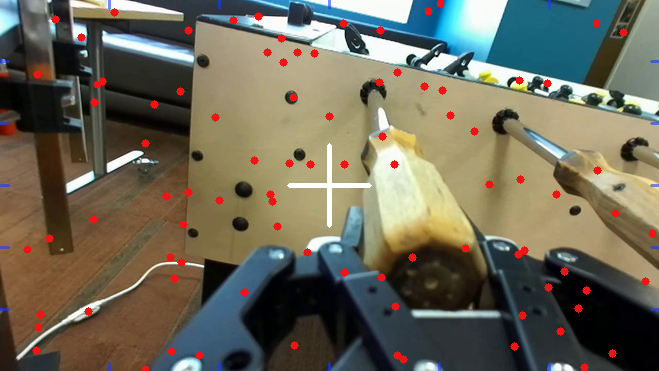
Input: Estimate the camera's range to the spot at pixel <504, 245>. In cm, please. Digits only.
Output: 12.8
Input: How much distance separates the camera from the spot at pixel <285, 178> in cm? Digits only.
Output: 46.4
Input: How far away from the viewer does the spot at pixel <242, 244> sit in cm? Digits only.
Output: 50.7
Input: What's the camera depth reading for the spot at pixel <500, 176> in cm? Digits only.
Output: 45.4
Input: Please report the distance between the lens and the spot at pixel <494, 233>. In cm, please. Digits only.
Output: 48.7
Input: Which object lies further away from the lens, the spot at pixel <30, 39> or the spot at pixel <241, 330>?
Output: spot at pixel <30, 39>
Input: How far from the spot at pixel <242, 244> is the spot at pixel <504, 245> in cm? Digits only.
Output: 42.2
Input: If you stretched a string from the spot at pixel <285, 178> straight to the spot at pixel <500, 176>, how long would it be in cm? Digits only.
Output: 26.0
